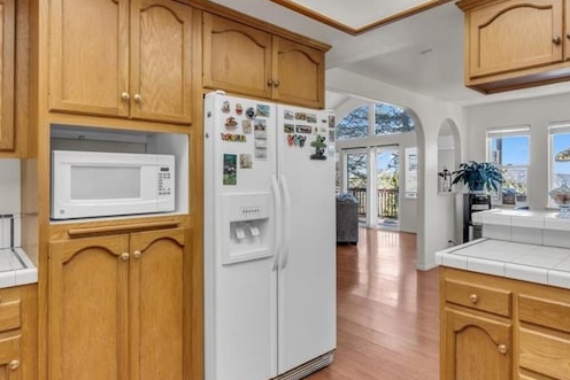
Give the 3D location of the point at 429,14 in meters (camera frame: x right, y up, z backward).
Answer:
(0.85, 1.03, -2.11)

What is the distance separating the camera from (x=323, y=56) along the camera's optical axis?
8.74 feet

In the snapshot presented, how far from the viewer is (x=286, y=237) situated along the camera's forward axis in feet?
7.36

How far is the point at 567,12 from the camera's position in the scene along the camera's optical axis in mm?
1676

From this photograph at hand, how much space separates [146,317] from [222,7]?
1.71 meters

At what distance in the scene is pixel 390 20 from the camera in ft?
7.19

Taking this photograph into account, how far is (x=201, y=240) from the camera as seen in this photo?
2096mm

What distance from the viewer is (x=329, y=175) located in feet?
8.18

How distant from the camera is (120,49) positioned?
1784 millimetres

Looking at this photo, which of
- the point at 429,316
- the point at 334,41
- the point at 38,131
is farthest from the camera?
the point at 429,316

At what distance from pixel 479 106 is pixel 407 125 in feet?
6.41

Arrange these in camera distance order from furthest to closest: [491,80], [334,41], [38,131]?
[334,41], [491,80], [38,131]

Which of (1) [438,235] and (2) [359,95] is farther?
(1) [438,235]

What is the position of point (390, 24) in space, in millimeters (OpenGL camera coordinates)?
(663, 1040, -2268)

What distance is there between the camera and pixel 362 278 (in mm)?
4686

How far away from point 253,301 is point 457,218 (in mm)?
4852

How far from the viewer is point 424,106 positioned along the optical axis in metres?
5.20

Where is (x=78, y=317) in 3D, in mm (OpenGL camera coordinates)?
(-915, -566, -1717)

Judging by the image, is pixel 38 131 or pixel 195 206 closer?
pixel 38 131

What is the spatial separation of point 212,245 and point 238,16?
1.32 metres

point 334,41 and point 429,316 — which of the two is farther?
point 429,316

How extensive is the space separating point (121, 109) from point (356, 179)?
25.8ft

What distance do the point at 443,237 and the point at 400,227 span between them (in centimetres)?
291
